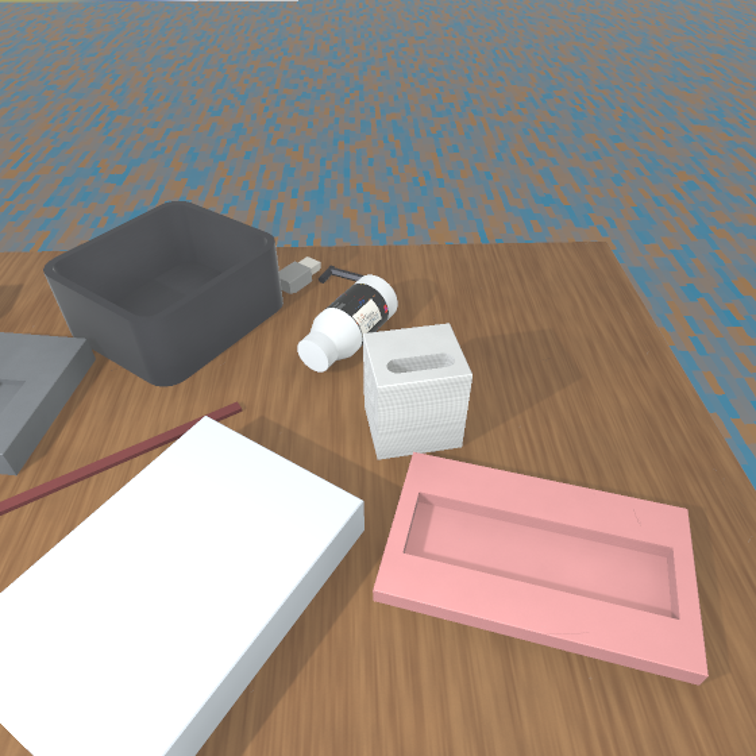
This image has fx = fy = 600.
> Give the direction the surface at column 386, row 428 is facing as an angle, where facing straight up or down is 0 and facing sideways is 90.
90 deg
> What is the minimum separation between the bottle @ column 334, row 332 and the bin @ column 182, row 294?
58mm
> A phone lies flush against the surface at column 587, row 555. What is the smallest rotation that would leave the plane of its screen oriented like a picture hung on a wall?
90 deg
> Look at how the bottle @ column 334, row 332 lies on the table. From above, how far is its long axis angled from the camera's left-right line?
58 deg
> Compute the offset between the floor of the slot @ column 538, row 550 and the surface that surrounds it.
11mm
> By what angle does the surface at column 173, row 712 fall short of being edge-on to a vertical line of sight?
90 deg
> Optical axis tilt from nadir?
47 deg
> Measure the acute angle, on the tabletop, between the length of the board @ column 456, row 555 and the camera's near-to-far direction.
75 deg
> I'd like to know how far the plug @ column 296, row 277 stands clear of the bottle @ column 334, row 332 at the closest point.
61mm
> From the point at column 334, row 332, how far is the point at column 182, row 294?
179mm
